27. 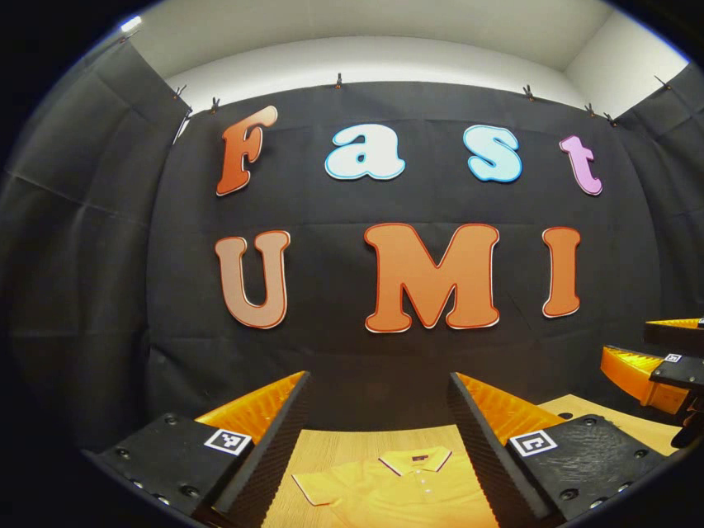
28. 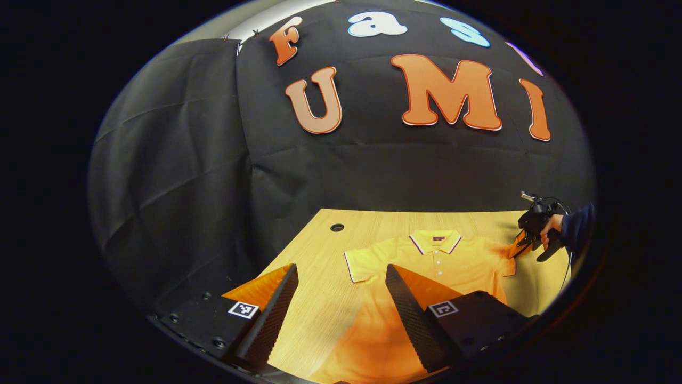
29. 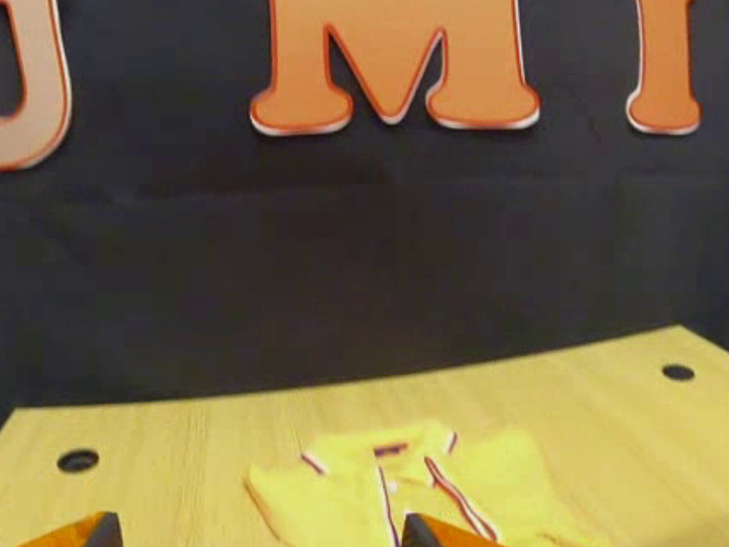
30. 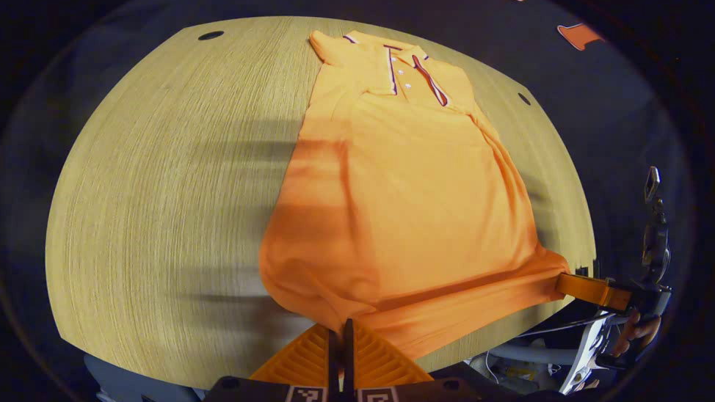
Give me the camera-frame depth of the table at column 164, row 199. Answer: Around 17.3 cm.
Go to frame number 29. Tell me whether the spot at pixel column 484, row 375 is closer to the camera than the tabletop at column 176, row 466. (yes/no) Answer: no
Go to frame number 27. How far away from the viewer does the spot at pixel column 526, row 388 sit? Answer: Estimated at 65.3 cm.
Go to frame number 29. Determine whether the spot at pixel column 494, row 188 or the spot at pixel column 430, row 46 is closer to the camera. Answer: It looks like the spot at pixel column 430, row 46 is nearer.
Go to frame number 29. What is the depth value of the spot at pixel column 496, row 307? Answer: The depth is 80.8 cm.
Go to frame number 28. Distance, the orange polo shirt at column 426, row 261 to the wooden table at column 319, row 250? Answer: Straight line: 34.4 cm.
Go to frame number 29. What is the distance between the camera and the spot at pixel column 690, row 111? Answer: It's roughly 74.7 cm from the lens.
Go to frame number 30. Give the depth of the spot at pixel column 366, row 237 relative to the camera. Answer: Approximately 21.2 cm.
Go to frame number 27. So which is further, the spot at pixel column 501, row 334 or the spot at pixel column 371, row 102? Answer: The spot at pixel column 371, row 102 is further away.
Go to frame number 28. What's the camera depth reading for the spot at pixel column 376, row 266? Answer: Depth: 43.8 cm.
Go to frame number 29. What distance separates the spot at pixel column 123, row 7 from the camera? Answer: 53.2 cm.
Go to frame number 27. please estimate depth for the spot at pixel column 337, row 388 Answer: Its depth is about 69.6 cm.
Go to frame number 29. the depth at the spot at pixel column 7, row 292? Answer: The depth is 62.1 cm.
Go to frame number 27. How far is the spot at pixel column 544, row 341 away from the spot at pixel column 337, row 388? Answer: About 68.2 cm, straight-line.
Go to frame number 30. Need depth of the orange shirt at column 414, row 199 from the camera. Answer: Looks like 24.6 cm.
